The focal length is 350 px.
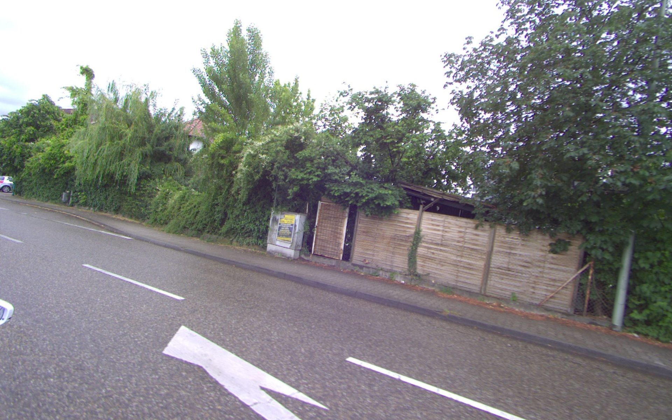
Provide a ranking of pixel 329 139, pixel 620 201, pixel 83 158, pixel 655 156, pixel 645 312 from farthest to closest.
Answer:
1. pixel 83 158
2. pixel 329 139
3. pixel 645 312
4. pixel 620 201
5. pixel 655 156

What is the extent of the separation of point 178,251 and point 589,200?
10.8 meters

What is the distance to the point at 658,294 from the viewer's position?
686cm

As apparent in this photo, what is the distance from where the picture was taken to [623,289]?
706 cm

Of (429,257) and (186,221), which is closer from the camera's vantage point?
(429,257)

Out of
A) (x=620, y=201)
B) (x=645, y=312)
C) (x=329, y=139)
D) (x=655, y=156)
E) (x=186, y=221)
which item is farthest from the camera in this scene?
(x=186, y=221)

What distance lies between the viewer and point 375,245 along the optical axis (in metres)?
10.1

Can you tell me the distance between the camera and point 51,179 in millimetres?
23254

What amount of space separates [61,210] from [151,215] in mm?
7817

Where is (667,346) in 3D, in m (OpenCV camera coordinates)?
(6.21, 2.31, 6.49)

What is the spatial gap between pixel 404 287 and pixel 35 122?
3165cm

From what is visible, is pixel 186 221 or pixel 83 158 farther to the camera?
pixel 83 158

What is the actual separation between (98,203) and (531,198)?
23.4m

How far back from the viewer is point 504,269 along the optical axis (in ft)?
27.8

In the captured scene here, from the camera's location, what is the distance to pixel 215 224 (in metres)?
13.1

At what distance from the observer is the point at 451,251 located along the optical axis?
359 inches

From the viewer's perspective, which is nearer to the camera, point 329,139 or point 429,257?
point 429,257

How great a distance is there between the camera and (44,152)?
912 inches

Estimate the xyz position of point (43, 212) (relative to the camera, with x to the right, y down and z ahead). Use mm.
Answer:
(-15041, -312, 17652)

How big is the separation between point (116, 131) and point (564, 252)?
20.8m

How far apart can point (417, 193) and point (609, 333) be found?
18.7 feet

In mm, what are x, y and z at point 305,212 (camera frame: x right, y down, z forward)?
(-1066, -205, 11367)

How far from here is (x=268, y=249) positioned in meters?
11.4
